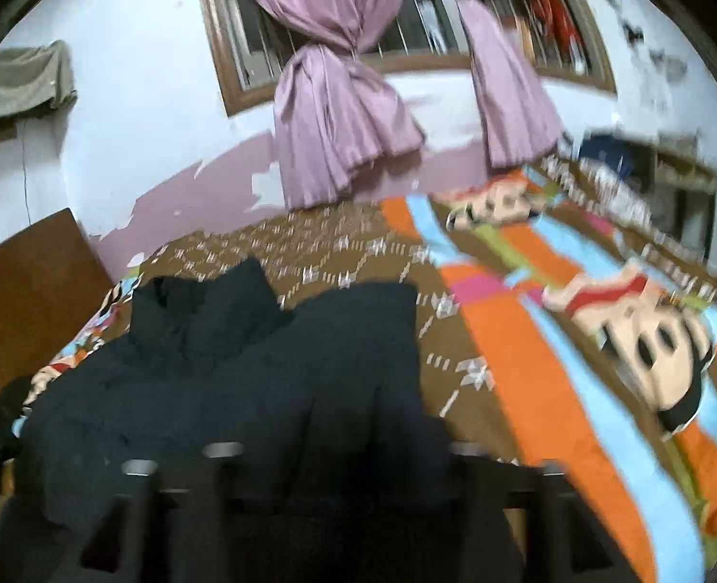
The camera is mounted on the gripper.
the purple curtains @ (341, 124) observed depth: 79.9 cm.
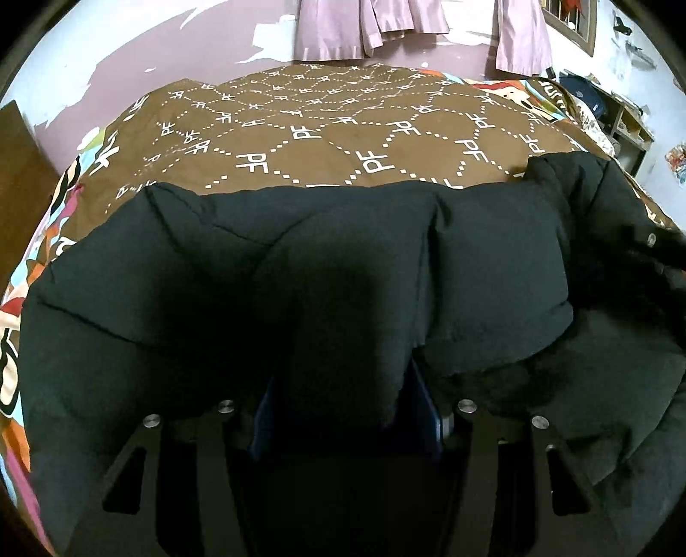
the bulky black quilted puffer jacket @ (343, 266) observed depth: 9.1 cm.
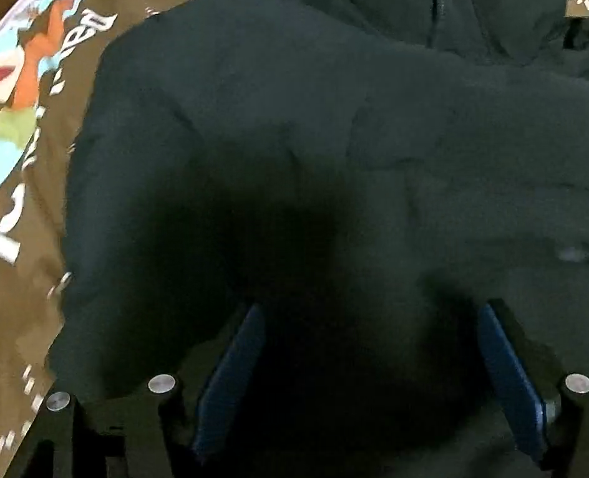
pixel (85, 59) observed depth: 31.5 cm.
